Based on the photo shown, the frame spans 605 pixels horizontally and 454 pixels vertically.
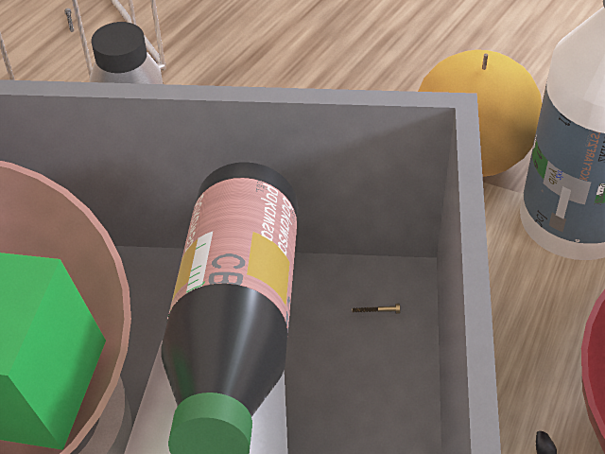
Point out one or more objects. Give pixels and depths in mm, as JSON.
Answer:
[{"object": "bottle", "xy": [230, 307], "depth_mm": 407}]

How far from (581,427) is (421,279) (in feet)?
0.394

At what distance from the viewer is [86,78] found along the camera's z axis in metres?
0.710

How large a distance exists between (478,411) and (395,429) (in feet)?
0.436

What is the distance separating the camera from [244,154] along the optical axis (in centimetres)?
54.0

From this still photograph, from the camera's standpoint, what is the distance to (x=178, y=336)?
1.333 feet

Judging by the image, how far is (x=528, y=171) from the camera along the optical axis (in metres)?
0.591

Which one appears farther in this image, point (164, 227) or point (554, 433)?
point (164, 227)

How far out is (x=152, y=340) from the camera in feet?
1.841

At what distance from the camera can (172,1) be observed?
0.764 m

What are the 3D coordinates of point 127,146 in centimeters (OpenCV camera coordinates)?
(-9.2, -4.2, 54.1)

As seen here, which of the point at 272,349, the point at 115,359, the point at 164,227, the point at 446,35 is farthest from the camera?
the point at 446,35

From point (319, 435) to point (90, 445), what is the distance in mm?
113

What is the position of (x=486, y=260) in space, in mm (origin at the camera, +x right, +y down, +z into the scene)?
(79, 14, 443)

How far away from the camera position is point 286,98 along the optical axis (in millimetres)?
513

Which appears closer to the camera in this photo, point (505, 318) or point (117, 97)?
point (117, 97)

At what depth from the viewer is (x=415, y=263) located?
0.592 meters

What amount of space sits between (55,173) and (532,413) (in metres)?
0.284
